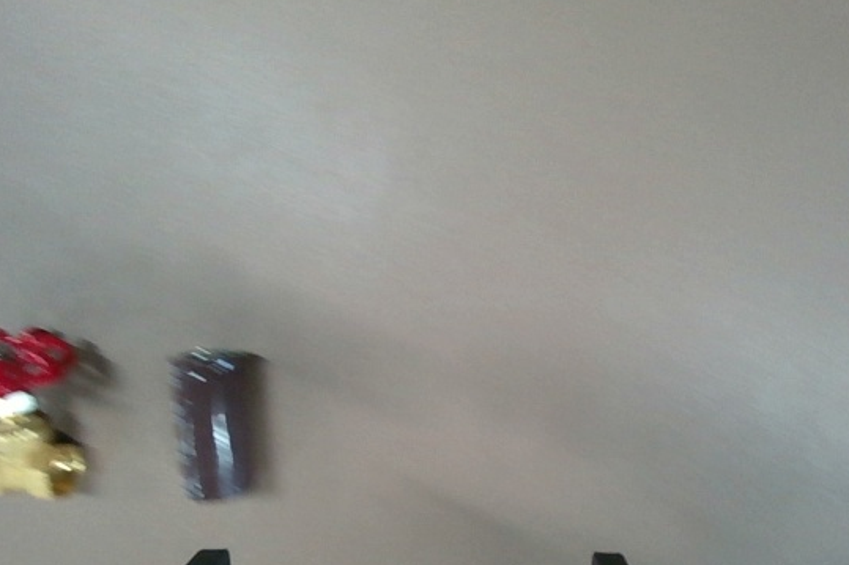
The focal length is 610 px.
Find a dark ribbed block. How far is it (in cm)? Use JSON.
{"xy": [218, 424], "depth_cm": 25.5}
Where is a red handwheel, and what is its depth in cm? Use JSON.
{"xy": [19, 358], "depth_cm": 24.9}
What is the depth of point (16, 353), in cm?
25.1
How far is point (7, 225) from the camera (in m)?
0.271
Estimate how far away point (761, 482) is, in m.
0.270
